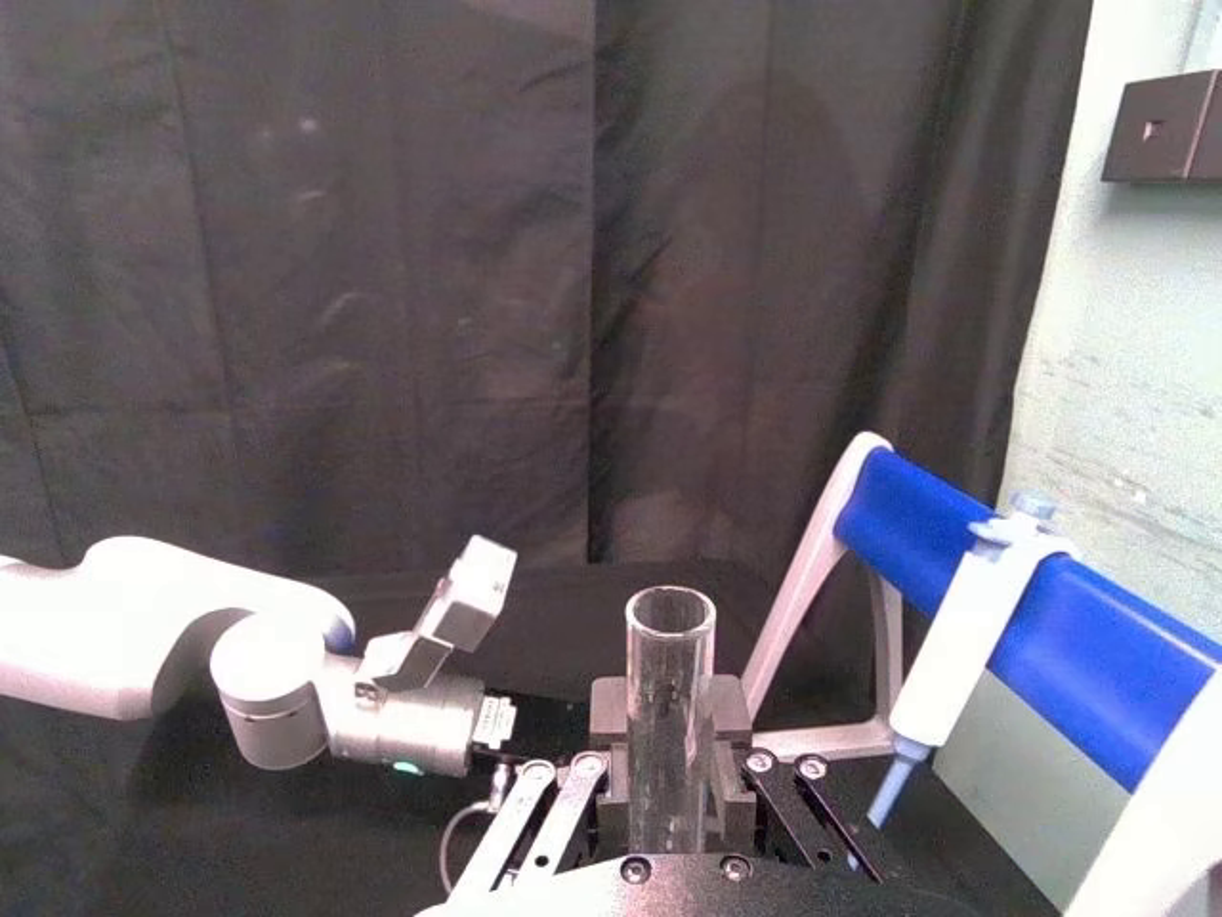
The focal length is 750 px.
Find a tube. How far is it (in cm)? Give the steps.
Location: (663, 677)
Endpoints: (627, 720), (711, 720)
Span in the image = 711 - 627 = 84 px
Actual span ~ 1.8 cm
Depth = focal length * actual span / span in the image = 750 * 1.8 / 84 = 16.1 cm
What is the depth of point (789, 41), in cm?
74.8
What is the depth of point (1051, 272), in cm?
82.1
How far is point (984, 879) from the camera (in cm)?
51.7
